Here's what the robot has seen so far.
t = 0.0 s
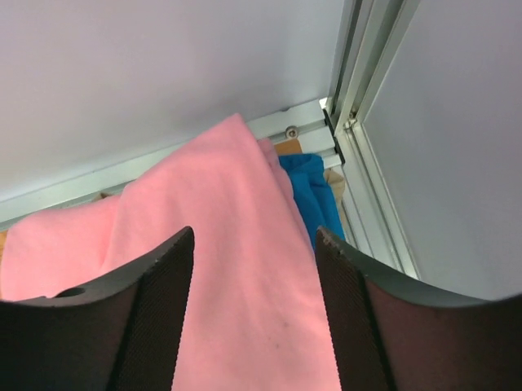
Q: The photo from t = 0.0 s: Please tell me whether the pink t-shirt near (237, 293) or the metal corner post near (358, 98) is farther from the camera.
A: The farther one is the metal corner post.
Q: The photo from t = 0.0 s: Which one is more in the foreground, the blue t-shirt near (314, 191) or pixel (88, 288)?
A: I'd say pixel (88, 288).
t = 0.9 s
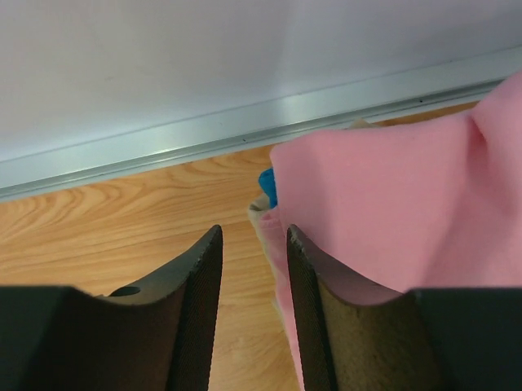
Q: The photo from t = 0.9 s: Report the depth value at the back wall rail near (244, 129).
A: Looks like 23.1 centimeters.
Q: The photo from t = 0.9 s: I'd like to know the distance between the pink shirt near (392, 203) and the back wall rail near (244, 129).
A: Looks like 11.9 centimeters.
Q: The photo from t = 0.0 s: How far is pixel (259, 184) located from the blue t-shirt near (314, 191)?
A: Close to 4.0 centimeters.
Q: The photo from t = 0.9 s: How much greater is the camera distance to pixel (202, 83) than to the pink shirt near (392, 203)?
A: 4.0 centimeters, approximately.
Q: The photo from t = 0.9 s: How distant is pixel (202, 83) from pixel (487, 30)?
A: 18.0 centimeters
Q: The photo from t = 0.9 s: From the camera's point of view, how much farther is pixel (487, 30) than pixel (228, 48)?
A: 2.7 centimeters behind.
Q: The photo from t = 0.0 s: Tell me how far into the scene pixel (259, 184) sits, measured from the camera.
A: Roughly 21.8 centimeters from the viewpoint.
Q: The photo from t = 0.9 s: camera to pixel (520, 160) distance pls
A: Roughly 13.6 centimeters from the viewpoint.
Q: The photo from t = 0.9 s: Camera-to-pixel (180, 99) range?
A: Pixel (180, 99) sits about 20.7 centimeters away.
